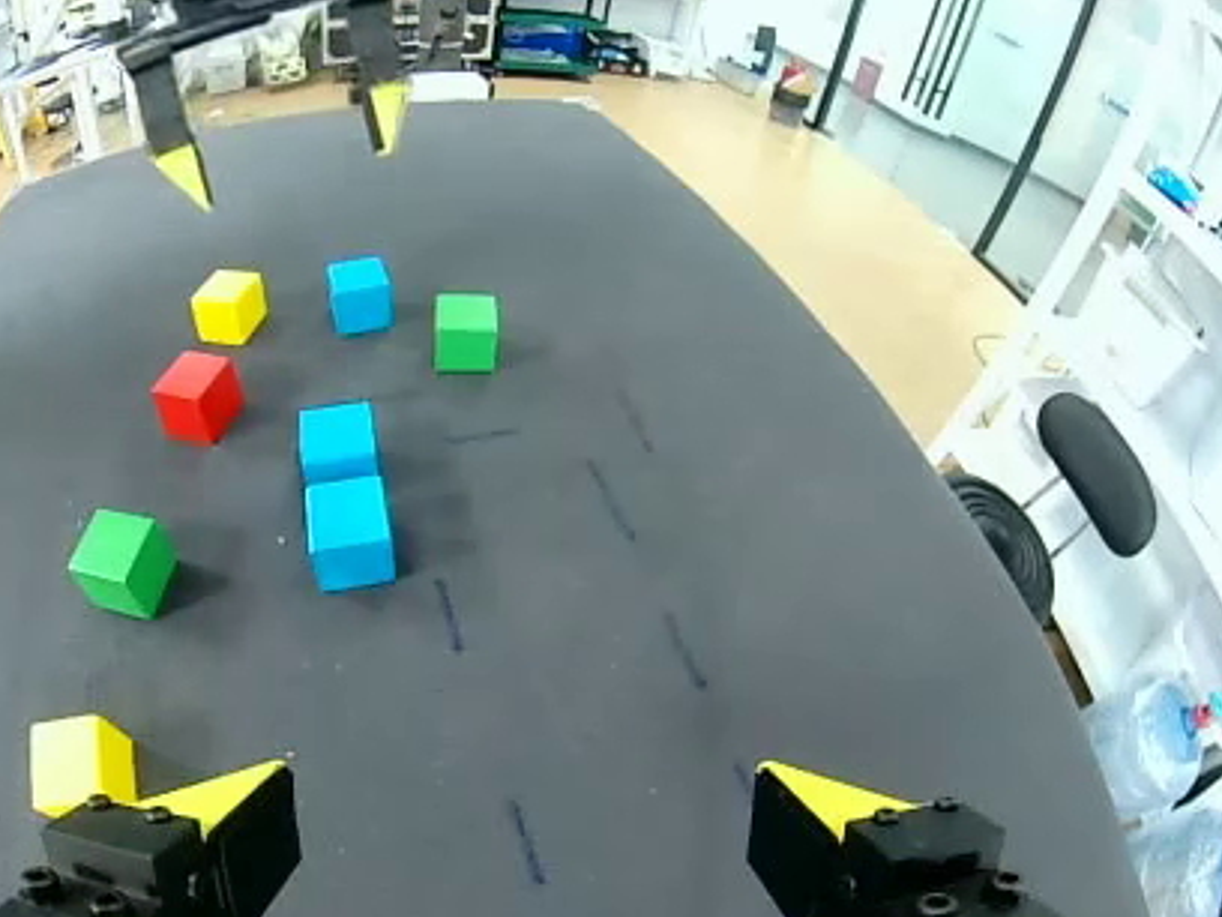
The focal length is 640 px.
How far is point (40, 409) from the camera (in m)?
0.267
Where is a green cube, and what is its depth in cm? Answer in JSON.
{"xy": [124, 555], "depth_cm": 19.8}
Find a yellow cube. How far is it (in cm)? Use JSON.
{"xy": [232, 304], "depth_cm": 28.6}
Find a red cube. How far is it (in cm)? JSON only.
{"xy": [199, 394], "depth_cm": 24.7}
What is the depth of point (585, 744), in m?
0.217
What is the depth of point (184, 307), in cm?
32.5
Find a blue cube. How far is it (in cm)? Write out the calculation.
Location: (351, 540)
Edges: (340, 480), (358, 586)
Size in pixels = √((358 - 340)² + (586 - 480)²) = 108 px
True size ≈ 4.0 cm
Distance = focal length · true size / size in pixels = 640 · 4.0 / 108 = 23.7 cm
